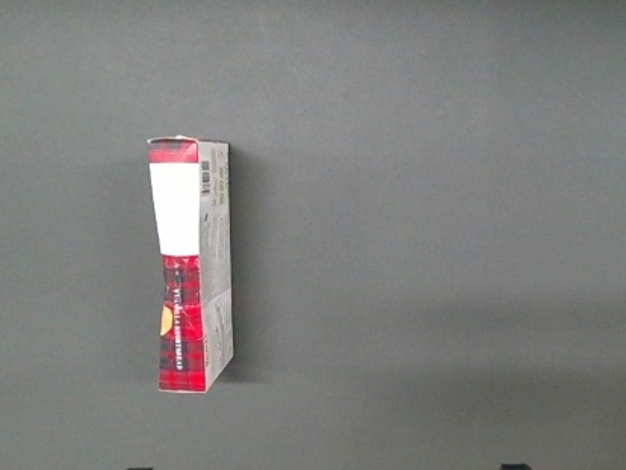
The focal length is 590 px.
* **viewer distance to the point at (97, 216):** 55.6 centimeters.
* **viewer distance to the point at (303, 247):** 54.7 centimeters.
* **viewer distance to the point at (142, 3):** 52.9 centimeters.
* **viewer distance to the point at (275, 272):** 55.2 centimeters.
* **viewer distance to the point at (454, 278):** 53.9 centimeters.
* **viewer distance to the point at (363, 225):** 54.0 centimeters.
